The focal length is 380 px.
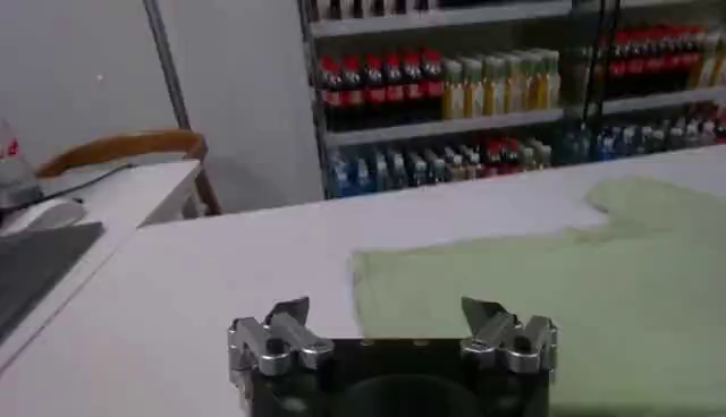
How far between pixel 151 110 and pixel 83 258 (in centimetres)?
146.0

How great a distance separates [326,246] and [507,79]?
3.727ft

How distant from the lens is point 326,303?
15.62 inches

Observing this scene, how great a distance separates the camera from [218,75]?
1.713m

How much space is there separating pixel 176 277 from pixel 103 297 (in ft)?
0.266

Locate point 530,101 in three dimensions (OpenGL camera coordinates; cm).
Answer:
(61.6, 41.5, -138.1)

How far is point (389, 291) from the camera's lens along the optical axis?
40.1 cm

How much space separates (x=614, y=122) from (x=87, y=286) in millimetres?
1860

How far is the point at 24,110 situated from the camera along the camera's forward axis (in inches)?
66.64

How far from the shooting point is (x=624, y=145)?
1476 millimetres

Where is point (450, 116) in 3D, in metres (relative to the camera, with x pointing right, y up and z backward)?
(0.314, 0.352, -1.355)

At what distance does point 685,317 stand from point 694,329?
0.014 meters

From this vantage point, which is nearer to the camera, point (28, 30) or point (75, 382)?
point (75, 382)

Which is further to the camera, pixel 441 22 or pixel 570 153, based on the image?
pixel 570 153

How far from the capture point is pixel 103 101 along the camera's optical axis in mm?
1712

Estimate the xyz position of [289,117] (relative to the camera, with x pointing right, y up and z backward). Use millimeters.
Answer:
(-361, 466, -1815)

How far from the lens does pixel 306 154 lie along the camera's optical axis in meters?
1.903

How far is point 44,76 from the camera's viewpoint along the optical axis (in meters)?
1.646

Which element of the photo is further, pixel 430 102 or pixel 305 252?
pixel 430 102

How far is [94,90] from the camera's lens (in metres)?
1.688

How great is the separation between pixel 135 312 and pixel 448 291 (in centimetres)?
34.3

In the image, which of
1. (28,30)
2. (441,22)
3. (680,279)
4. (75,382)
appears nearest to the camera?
(75,382)

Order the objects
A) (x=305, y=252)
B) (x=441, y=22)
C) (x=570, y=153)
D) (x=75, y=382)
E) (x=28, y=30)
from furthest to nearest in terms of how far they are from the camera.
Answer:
(x=28, y=30) → (x=570, y=153) → (x=441, y=22) → (x=305, y=252) → (x=75, y=382)
